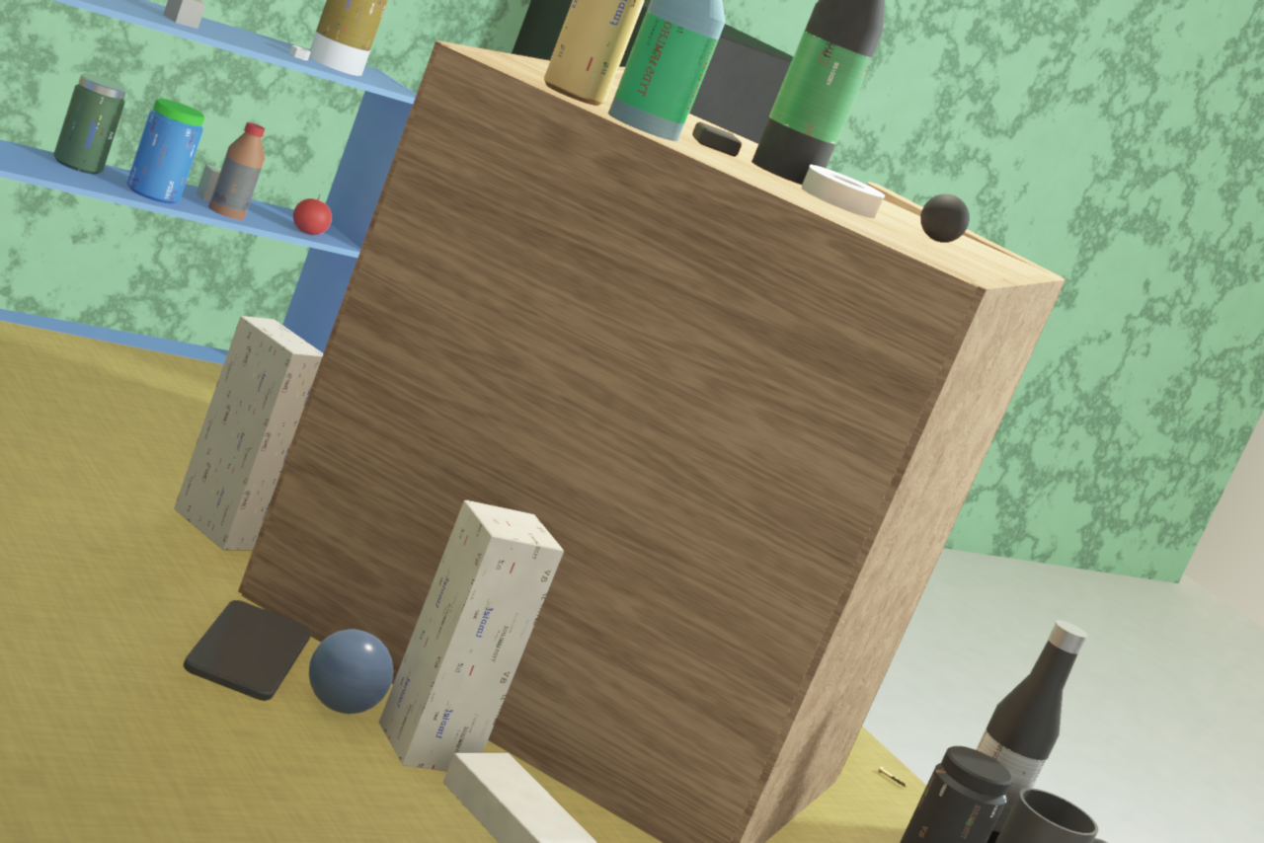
[request] How much farther from the viewer is the point at (1119, 794) than the ball at (944, 218)? Answer in a sentence.
[reply] That's about 9.7 feet.
[request] Tell me if the point at (798, 6) is farther away than the box at (247, 432).
[reply] Yes
[request] Can you tell how far the point at (449, 572) is from the camera? Tell me briefly.
[reply] Estimated at 5.0 feet.
